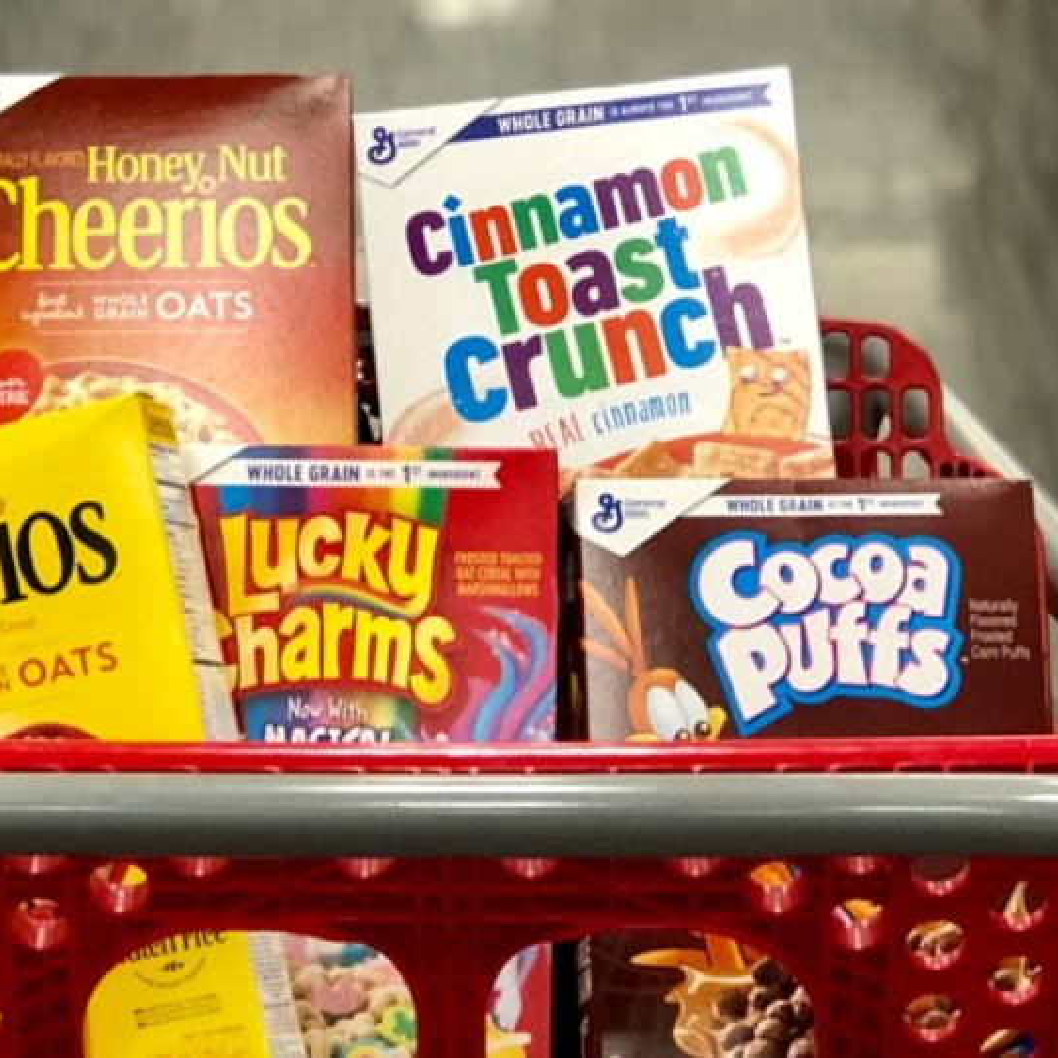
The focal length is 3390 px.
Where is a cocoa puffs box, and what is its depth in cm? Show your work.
Pixel: (805, 608)
Endpoints: (571, 604), (1043, 614)
Size in pixels = sqrt((1043 - 571)^2 + (614 - 604)^2) = 472 px
Actual size ≈ 19.1 cm
Distance from the camera = focal length * actual size / size in pixels = 3390 * 19.1 / 472 = 137.2 cm
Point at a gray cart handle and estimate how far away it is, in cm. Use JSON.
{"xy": [520, 819], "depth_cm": 118.7}
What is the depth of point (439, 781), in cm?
119.4
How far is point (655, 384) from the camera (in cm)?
156.3
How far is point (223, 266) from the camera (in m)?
1.545
